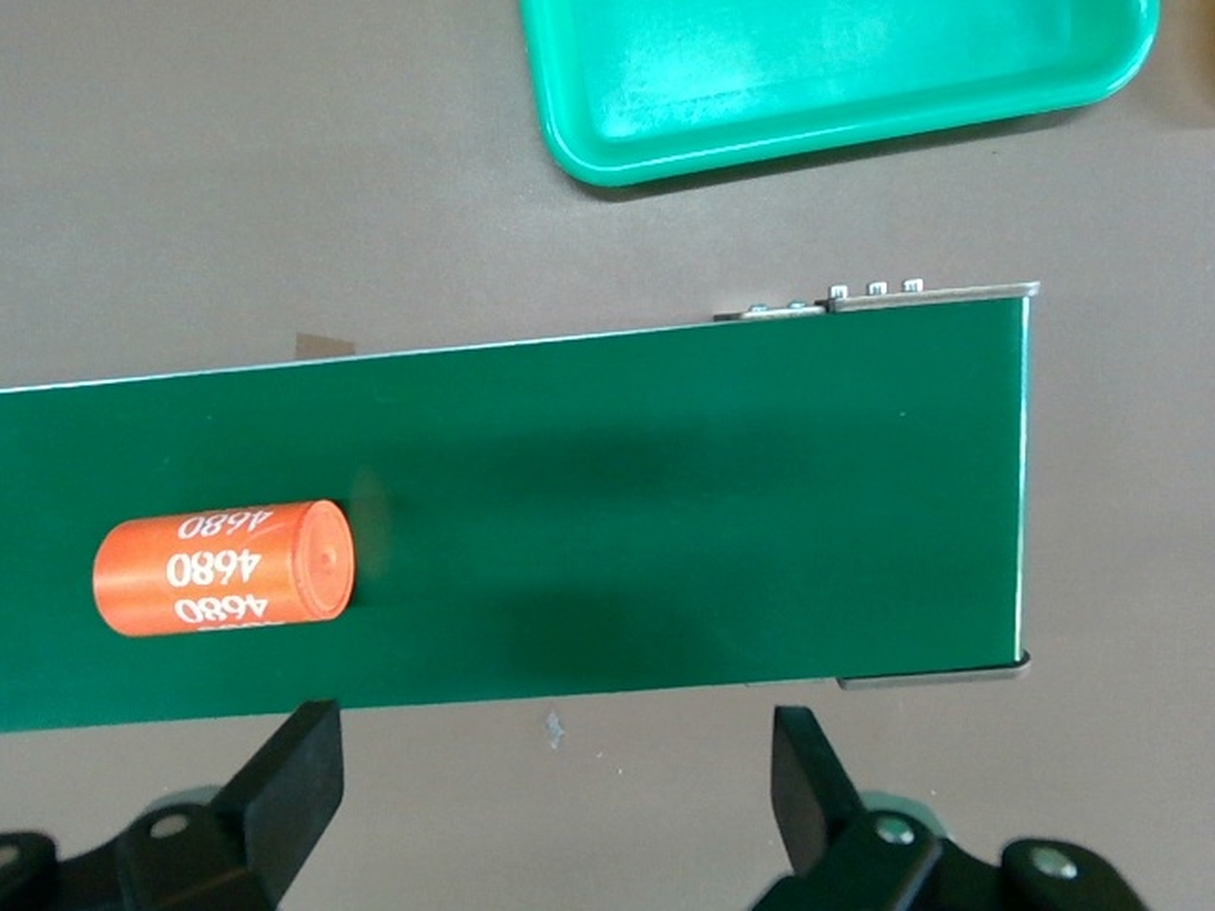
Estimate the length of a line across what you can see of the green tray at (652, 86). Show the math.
True size ≈ 23.8 cm
Edge pixels: (536, 92), (1111, 92)
Apparent size = 1111 - 536 = 575 px
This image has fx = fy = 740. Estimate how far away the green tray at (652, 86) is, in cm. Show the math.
Distance from the camera = focal length · true size / apparent size = 740 · 23.8 / 575 = 30.6 cm
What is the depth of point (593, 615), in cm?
30.0
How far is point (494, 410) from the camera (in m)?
0.285
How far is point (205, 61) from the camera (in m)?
0.331
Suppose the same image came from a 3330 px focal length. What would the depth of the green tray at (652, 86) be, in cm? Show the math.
Distance from the camera = focal length · true size / apparent size = 3330 · 23.8 / 575 = 137.8 cm
